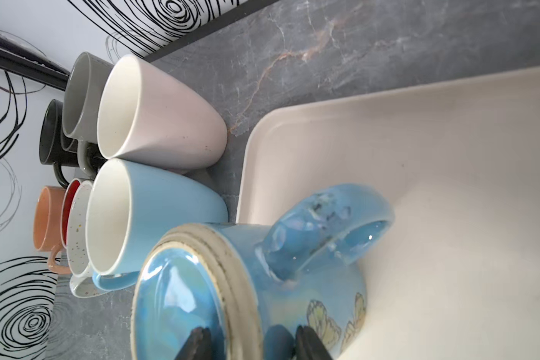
From the camera's view, which of right or left makes the statement 'the light blue mug at (143, 199) lies to the ___ of the handle at (54, 268)' true?
Answer:
Right
If the handle at (54, 268) and the light blue mug at (143, 199) were accidentally swapped, on which side of the handle at (54, 268) would the light blue mug at (143, 199) then be, right or left?
Answer:
Left
Making a collage where they overlap and the real depth order is kept, which of the handle at (54, 268) or the light blue mug at (143, 199) goes behind?
Answer:
The handle
